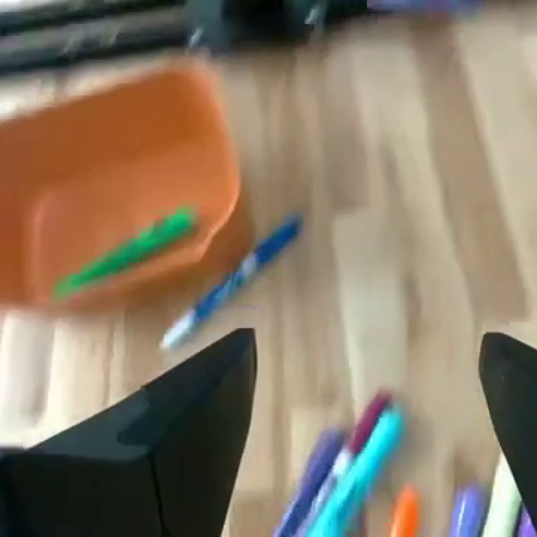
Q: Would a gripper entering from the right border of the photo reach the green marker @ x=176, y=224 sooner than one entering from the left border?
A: no
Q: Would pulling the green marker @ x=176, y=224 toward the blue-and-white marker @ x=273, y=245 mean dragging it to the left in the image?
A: no
